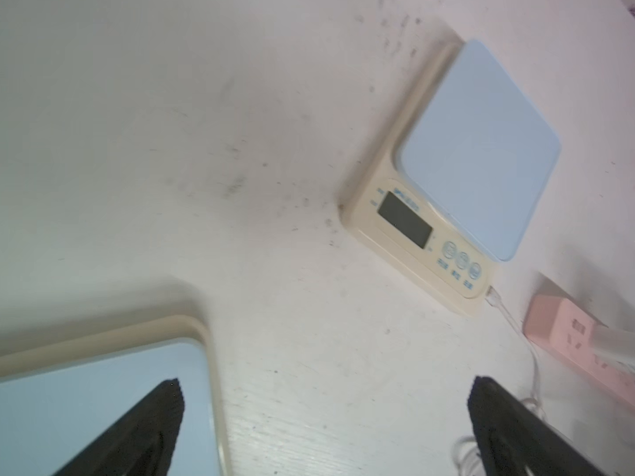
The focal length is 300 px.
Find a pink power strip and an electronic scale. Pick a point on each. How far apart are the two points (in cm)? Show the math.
Pink power strip: at (558, 324), depth ~ 26.0 cm
Electronic scale: at (440, 207), depth ~ 21.7 cm
Difference across the image ~ 15.2 cm
Depth difference = 26.0 - 21.7 = 4.3 cm
Straight-line distance = sqrt(difference across the image**2 + depth difference**2) = sqrt(15.2**2 + 4.3**2) = 15.8 cm
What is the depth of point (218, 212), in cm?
19.3
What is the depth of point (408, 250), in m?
0.220
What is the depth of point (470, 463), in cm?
25.3
